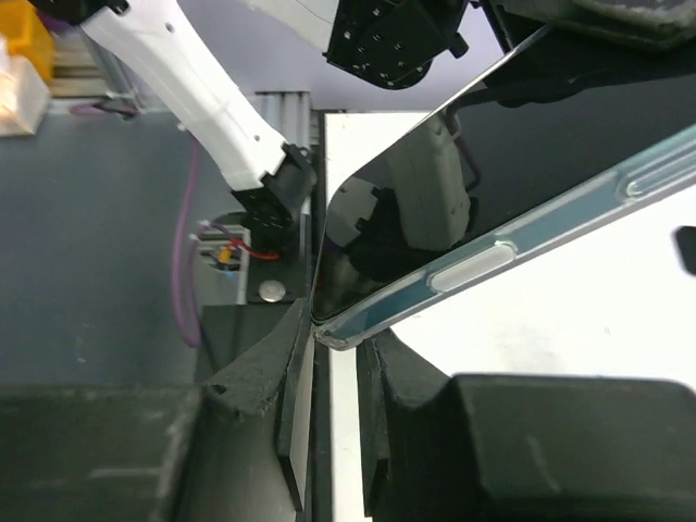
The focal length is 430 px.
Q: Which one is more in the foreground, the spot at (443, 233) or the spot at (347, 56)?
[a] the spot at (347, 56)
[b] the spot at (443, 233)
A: [b]
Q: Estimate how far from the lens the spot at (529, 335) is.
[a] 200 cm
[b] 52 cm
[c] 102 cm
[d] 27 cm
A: [b]
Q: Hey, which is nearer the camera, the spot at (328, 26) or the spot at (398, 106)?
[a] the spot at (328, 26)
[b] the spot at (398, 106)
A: [a]
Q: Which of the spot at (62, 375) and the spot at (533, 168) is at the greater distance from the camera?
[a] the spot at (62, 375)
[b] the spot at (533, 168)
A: [a]
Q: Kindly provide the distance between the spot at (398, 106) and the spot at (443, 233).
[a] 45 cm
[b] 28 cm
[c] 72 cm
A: [c]
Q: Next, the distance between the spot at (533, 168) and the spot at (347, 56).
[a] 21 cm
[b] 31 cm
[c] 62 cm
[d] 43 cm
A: [a]
